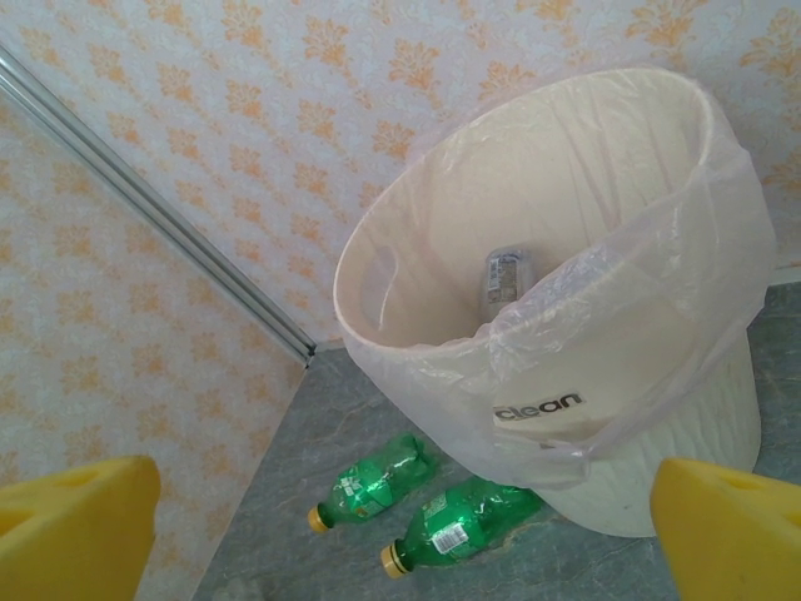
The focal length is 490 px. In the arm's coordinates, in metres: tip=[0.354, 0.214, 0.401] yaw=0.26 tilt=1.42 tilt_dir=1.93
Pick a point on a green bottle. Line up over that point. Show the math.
Green bottle: at (477, 512)
Spot straight below the gripper: below the picture
Error right in the picture: about -0.138 m
Error up in the picture: about 0.191 m
Picture right, in the arm's axes = (cos(yaw), sin(yaw)) = (cos(0.26), sin(0.26)) = (0.966, 0.257)
Picture up, in the arm's axes = (-sin(yaw), cos(yaw)) = (-0.257, 0.966)
Move = error right * picture right + error up * picture up = -0.138 * (0.966, 0.257) + 0.191 * (-0.257, 0.966) = (-0.182, 0.149) m
Goal = tip + move = (0.354, 0.214) + (-0.182, 0.149) = (0.172, 0.363) m
Distance to move = sqrt((-0.182)^2 + 0.149^2) = 0.235 m
Lined up before moving (within 0.02 m)? 0.235 >= 0.02, so no
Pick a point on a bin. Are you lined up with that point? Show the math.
Bin: at (616, 172)
Spot straight below the gripper: below the picture
Error right in the picture: about 0.105 m
Error up in the picture: about 0.332 m
Picture right, in the arm's axes = (cos(yaw), sin(yaw)) = (cos(0.26), sin(0.26)) = (0.966, 0.257)
Picture up, in the arm's axes = (-sin(yaw), cos(yaw)) = (-0.257, 0.966)
Move = error right * picture right + error up * picture up = 0.105 * (0.966, 0.257) + 0.332 * (-0.257, 0.966) = (0.016, 0.348) m
Goal = tip + move = (0.354, 0.214) + (0.016, 0.348) = (0.370, 0.562) m
Distance to move = sqrt(0.016^2 + 0.348^2) = 0.348 m
Lined up (within 0.02 m)? 0.348 >= 0.02, so no
